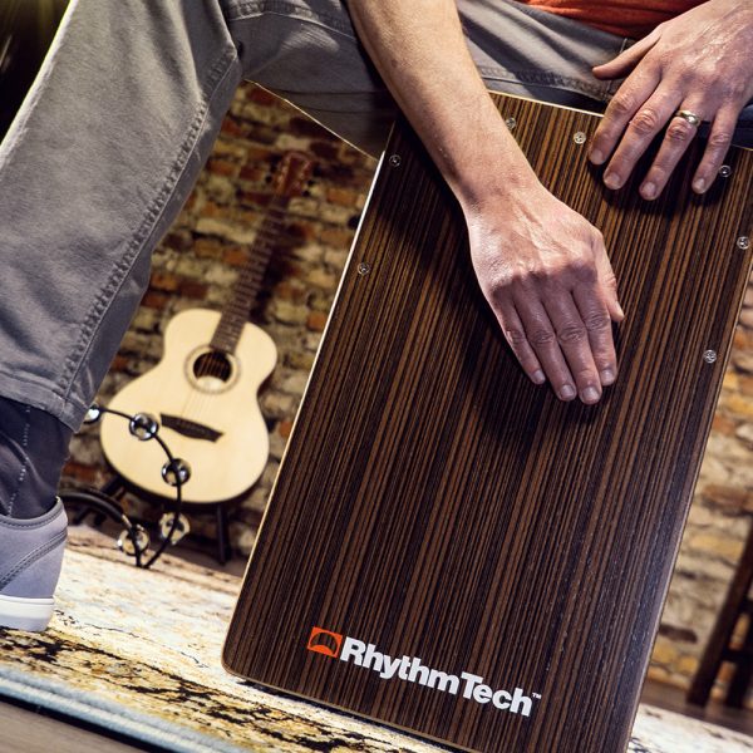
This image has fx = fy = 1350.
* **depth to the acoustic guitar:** 364 centimeters.
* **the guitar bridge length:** 16 centimeters.
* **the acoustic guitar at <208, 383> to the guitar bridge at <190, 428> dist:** 15 centimeters.
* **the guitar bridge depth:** 356 centimeters.
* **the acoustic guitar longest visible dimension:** 98 centimeters.
